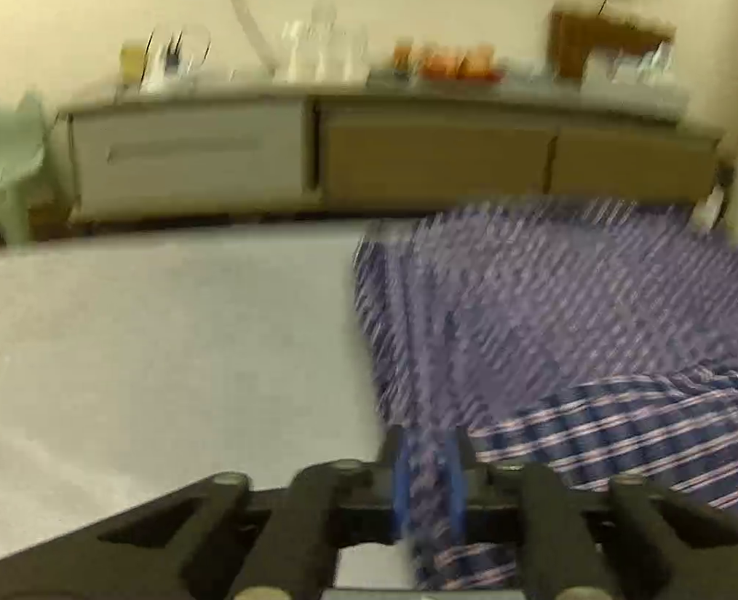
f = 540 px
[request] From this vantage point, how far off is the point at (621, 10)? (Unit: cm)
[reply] about 142.6 centimeters
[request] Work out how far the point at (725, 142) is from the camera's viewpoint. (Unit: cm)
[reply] about 164.3 centimeters
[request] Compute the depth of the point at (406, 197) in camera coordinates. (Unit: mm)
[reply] about 1333 millimeters
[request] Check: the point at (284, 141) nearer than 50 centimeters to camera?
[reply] no
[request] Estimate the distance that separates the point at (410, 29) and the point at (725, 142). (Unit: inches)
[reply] about 48.6 inches
